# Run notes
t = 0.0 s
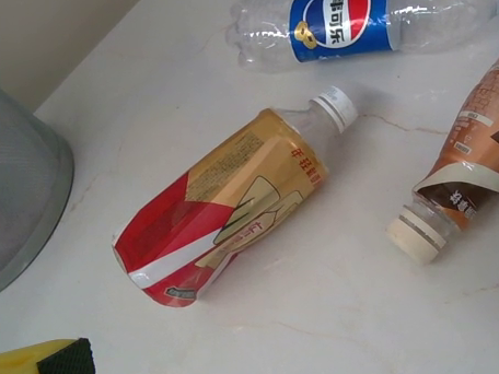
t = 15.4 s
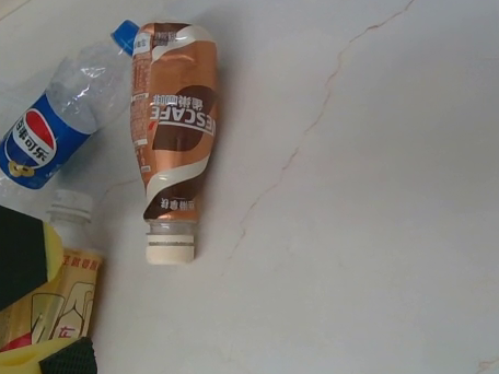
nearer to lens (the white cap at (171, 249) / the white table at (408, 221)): white table
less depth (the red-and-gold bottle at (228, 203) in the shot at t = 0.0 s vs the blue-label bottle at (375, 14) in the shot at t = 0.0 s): red-and-gold bottle
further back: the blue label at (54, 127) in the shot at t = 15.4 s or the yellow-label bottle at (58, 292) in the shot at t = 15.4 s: blue label
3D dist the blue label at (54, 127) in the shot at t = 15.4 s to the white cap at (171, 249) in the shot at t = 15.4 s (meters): 0.17
